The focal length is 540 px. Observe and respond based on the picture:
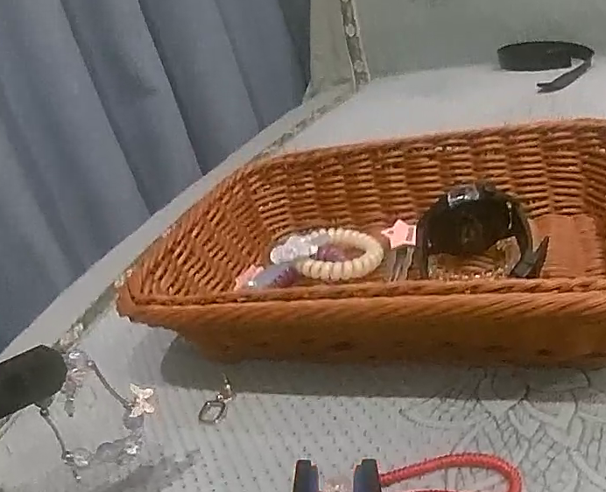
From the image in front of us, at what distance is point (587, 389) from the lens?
0.673ft

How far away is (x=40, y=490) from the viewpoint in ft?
0.842

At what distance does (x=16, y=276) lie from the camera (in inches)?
23.25

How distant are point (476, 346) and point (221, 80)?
32.36 inches

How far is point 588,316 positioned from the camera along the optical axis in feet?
0.554

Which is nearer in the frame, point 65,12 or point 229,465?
point 229,465

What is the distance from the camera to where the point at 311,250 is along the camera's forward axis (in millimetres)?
300

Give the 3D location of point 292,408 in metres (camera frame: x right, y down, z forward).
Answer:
(-0.006, 0.078, 0.254)

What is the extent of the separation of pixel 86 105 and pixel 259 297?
58.3 cm

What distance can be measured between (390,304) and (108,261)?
45.6cm

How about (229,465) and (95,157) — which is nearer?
(229,465)

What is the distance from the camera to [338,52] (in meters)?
1.141

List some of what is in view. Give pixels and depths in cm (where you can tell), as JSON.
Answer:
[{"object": "wicker basket", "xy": [410, 329]}, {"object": "red cord", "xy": [449, 482]}, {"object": "black watch", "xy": [475, 233], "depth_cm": 26.7}, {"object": "cream hair tie", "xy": [340, 261]}]

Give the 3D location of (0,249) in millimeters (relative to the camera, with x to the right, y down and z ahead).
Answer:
(-359, -10, 573)

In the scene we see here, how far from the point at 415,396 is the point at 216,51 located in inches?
32.67

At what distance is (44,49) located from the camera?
637mm

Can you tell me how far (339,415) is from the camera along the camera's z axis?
0.240 meters

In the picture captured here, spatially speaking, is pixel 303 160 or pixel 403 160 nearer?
pixel 403 160
